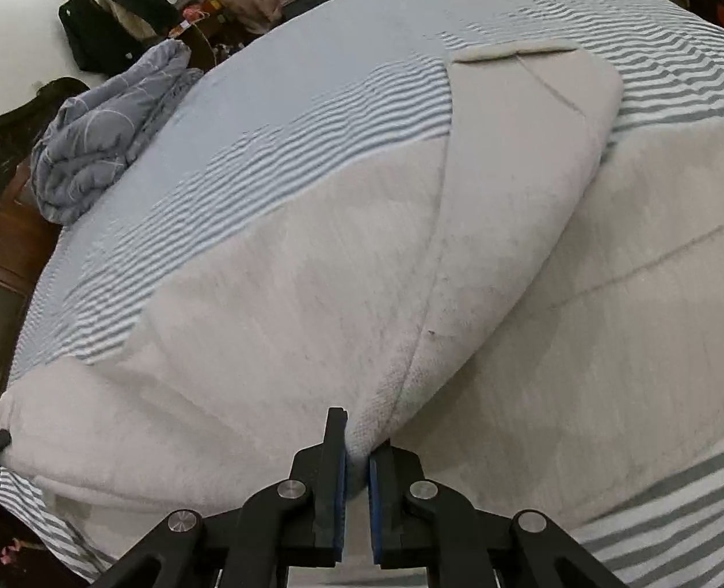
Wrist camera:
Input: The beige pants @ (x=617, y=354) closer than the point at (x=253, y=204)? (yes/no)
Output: yes
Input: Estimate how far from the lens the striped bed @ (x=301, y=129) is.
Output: about 39.2 centimeters
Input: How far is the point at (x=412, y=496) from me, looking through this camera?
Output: about 7.3 centimeters
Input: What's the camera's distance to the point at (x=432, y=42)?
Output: about 40.1 centimeters
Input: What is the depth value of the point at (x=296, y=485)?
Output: about 7.7 centimeters
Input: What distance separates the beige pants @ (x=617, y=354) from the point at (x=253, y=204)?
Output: about 32.8 centimeters
